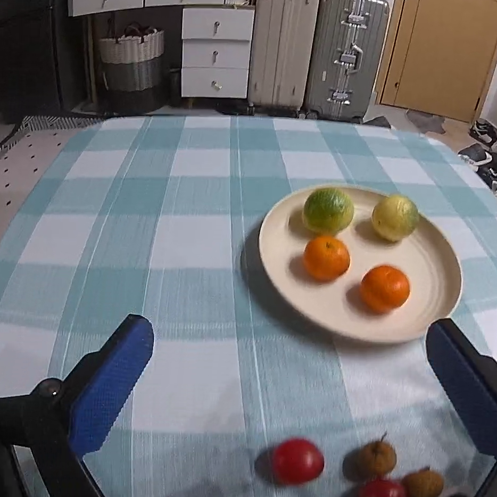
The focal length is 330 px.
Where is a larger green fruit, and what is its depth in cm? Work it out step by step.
Location: (328, 210)
Opposite edges: (303, 211), (354, 211)
Span in pixels = 354 - 303 = 51 px
Real span ≈ 5.7 cm
Depth = focal length × real span / span in pixels = 330 × 5.7 / 51 = 36.9 cm
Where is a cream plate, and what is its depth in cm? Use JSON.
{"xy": [425, 256], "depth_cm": 36.8}
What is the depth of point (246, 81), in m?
1.67
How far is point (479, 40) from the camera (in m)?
1.97
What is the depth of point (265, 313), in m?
0.29
